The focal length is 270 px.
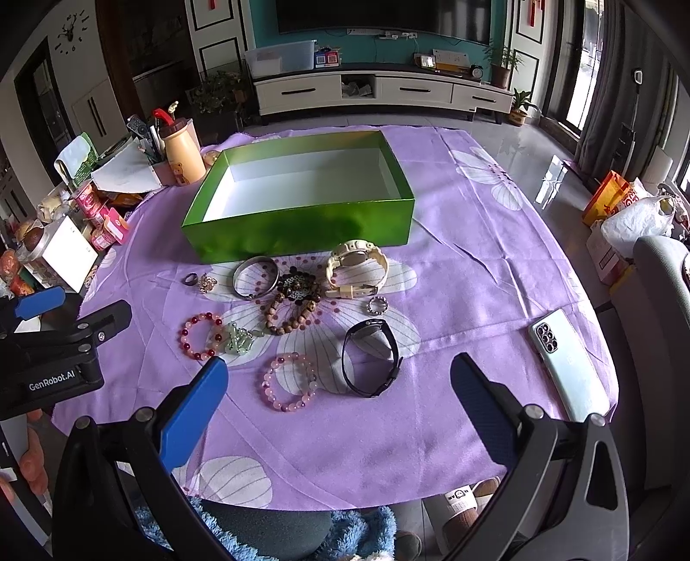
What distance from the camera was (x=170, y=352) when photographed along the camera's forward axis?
256 millimetres

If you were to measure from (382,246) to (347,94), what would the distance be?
180.8 centimetres

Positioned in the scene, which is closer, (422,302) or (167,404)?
(167,404)

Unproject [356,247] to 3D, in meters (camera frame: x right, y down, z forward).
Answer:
(0.017, -0.035, 0.281)

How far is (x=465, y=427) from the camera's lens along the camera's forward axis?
0.199 m

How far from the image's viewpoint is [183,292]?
30.5cm

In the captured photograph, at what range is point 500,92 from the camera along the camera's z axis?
4.774 feet

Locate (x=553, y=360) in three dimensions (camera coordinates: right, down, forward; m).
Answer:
(0.238, 0.089, 0.216)

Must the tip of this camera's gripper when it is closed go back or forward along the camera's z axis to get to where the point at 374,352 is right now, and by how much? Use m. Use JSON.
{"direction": "forward", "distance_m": 0.123}

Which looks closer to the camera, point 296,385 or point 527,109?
point 296,385

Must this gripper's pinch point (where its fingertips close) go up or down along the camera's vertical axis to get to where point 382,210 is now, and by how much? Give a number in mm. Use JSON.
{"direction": "up", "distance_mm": 113}

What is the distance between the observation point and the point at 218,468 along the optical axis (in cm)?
18.2

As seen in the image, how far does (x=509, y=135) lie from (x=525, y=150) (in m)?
0.241

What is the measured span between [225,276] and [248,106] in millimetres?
1915

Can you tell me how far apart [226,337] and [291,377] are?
8.8cm

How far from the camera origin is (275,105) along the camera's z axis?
5.107 ft

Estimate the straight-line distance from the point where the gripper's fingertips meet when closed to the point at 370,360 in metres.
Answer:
0.128

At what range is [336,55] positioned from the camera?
4.493 ft

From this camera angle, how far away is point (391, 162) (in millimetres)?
345

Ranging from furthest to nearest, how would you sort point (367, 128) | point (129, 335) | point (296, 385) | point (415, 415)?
point (367, 128)
point (129, 335)
point (296, 385)
point (415, 415)

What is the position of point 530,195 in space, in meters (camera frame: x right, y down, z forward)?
(1.043, -0.469, 1.133)

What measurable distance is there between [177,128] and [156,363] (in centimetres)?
42.1

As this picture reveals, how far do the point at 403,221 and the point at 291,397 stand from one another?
0.736 ft

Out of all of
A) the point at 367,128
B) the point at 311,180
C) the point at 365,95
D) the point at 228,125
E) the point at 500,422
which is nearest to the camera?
the point at 500,422

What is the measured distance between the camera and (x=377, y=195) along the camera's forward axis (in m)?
0.391

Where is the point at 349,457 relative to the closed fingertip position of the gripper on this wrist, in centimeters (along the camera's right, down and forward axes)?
(0.7, 11.6, 6.4)

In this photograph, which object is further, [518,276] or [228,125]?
[228,125]
